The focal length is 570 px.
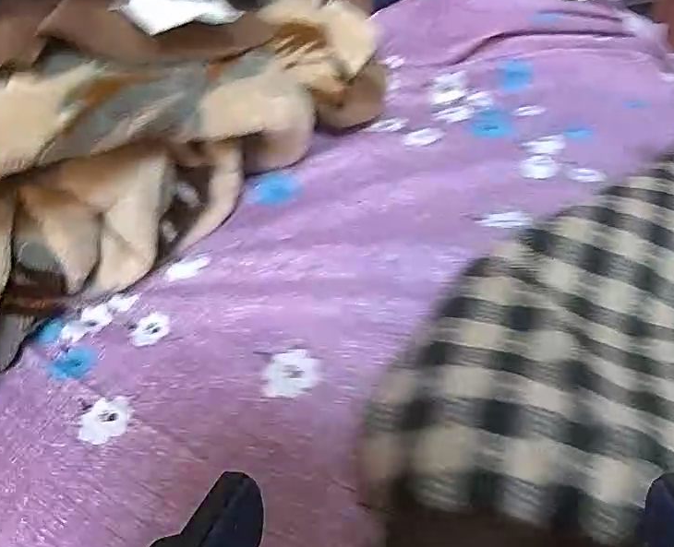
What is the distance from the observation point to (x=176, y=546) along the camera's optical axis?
8.5cm

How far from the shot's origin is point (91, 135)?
7.70 inches

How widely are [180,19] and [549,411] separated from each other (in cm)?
21.4

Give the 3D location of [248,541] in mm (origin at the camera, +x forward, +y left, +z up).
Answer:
(101, 19, -50)

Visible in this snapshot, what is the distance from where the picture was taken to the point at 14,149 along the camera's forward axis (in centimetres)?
17.1

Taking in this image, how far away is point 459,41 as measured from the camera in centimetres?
40.6

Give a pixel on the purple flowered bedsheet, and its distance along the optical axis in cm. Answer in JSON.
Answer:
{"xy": [239, 356], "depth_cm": 24.2}

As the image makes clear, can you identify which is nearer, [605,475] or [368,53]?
[605,475]

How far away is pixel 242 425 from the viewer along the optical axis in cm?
21.7

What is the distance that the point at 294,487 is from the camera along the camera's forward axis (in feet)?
0.645

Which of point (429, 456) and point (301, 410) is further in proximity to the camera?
point (301, 410)

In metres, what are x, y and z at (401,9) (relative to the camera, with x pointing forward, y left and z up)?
(0.436, -0.044, 0.220)

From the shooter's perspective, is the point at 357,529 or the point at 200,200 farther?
the point at 200,200

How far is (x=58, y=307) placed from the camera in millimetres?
253

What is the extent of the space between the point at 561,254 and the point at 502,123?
0.499ft

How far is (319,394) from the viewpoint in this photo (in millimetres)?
226

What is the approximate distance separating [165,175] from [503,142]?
20.9cm

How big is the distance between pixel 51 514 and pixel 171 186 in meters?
0.154
